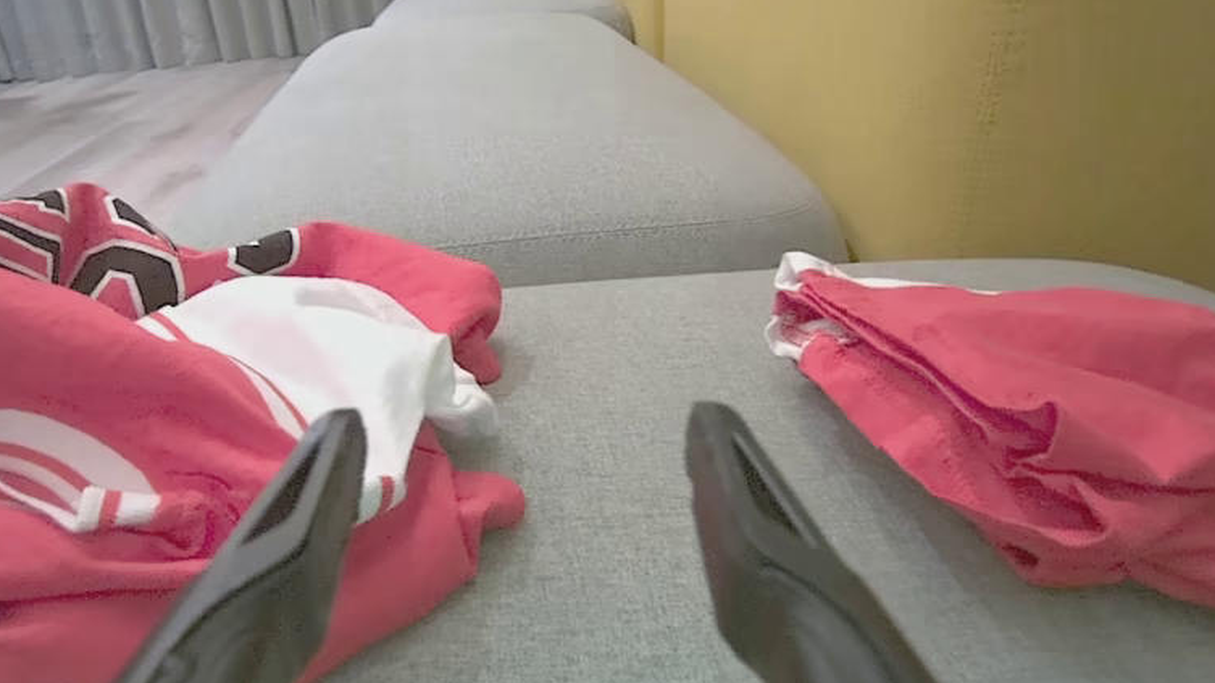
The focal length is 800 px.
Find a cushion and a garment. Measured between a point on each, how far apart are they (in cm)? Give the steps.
Cushion: at (492, 136), depth ≈ 70.0 cm
Garment: at (1081, 410), depth ≈ 19.5 cm
Difference across the image ≈ 26.7 cm
Depth difference = 70.0 - 19.5 = 50.5 cm
Distance = √(difference across the image² + depth difference²) = √(26.7² + 50.5²) = 57.1 cm
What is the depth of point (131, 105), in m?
2.847
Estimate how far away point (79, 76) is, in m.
3.494
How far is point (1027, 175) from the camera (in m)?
0.507
